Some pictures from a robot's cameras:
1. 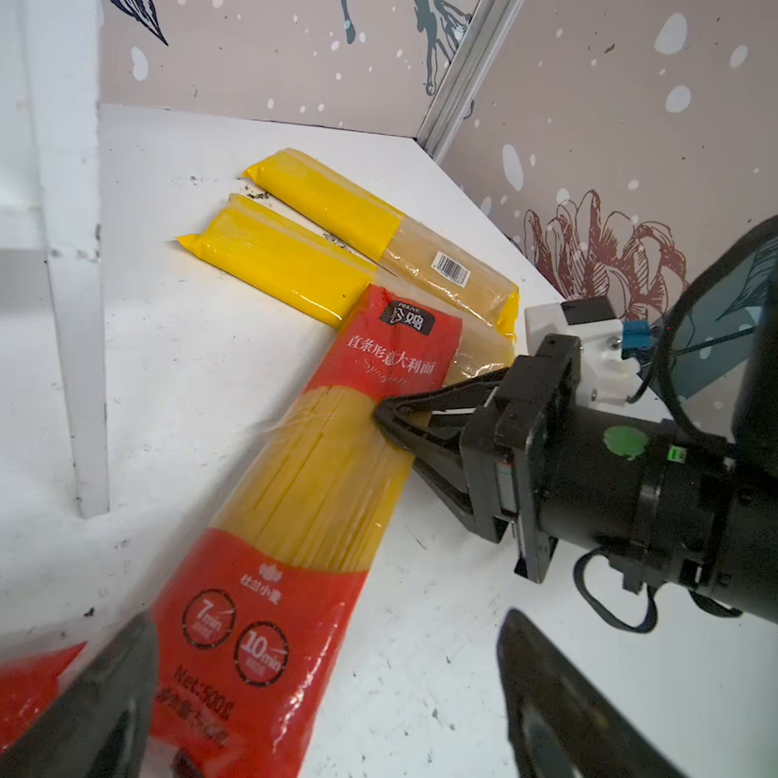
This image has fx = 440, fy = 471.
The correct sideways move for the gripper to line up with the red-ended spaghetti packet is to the left.
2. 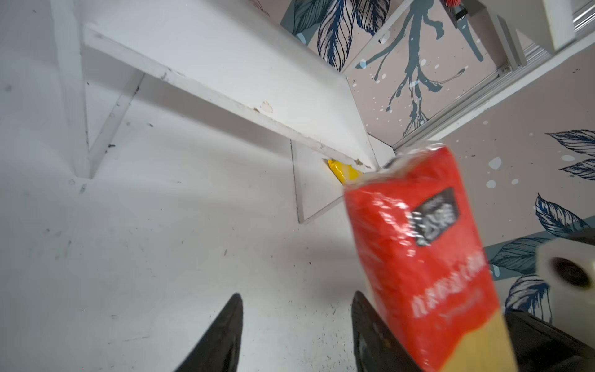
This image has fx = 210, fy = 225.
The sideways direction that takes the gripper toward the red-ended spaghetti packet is right.
